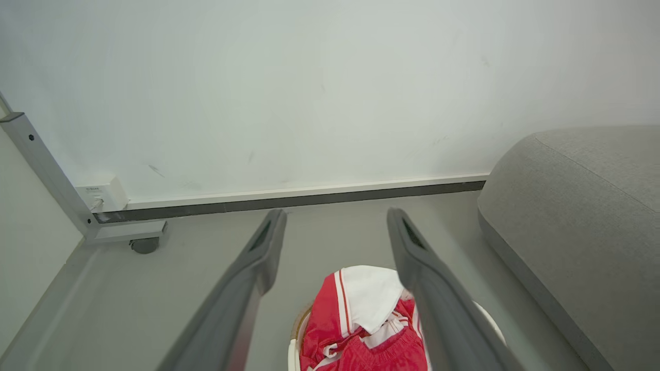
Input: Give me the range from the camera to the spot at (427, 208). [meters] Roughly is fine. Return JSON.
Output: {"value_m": 0.83}
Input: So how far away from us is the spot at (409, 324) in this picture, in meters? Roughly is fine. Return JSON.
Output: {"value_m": 0.44}
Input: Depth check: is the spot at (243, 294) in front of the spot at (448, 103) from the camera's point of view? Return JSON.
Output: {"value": true}
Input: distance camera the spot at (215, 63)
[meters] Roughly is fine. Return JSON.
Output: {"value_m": 0.56}
